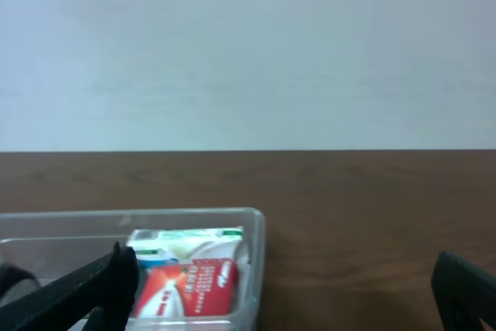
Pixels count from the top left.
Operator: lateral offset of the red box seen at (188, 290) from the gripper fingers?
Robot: left by 8.6 centimeters
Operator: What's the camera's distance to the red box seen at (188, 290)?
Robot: 26.5 centimeters
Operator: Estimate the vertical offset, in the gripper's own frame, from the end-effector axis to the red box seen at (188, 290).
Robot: down by 14.1 centimeters
